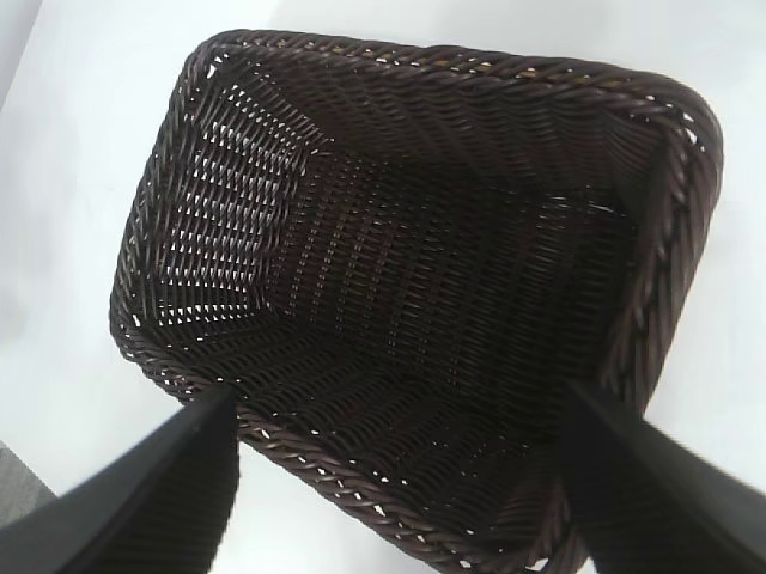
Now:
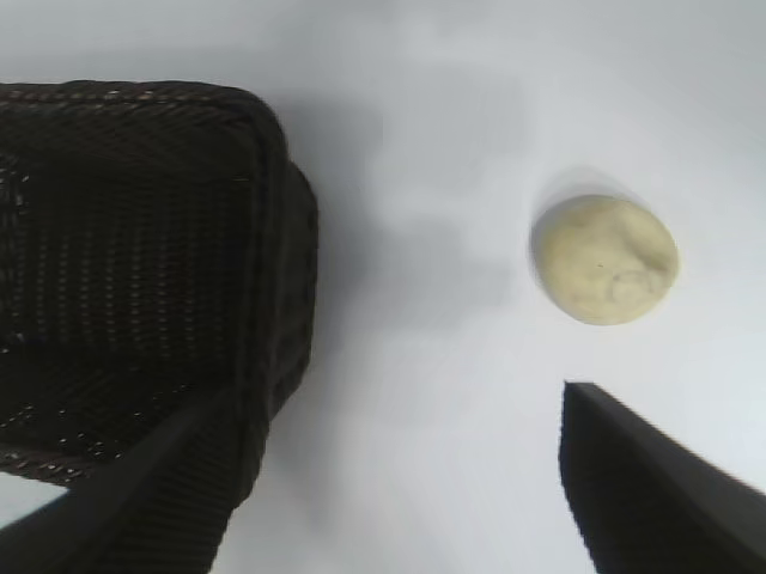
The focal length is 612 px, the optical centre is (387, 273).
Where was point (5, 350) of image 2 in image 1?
[251, 314]
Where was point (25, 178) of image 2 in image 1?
[314, 151]
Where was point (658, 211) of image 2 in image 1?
out of view
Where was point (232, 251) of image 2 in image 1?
[525, 277]
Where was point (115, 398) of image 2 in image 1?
[363, 401]
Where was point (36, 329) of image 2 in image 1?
[286, 302]
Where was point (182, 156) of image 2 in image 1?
[514, 157]
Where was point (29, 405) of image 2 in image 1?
[276, 381]
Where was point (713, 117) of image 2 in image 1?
out of view
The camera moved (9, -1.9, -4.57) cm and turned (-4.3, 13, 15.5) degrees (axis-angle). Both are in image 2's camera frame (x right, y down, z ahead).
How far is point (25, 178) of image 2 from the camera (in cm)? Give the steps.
In image 1: (314, 151)
Lens distortion: small
Without the rotation = (314, 151) rotated by (4.3, -13, -15.5) degrees = (126, 139)
Shift in x = 126 - 25 = 101 px
Pixels from centre = 126 - 387 = -261 px
Depth = (focal length * move right - pixels from centre * move ahead) / shift = (612 * 9 - (-261) * (-4.57)) / 101 = (5508 - 1192.77) / 101 = 4315.23 / 101 = 42.7 cm
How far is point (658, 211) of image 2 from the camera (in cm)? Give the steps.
In image 1: out of view, so can't triangulate
Depth ≈ 31.5 cm
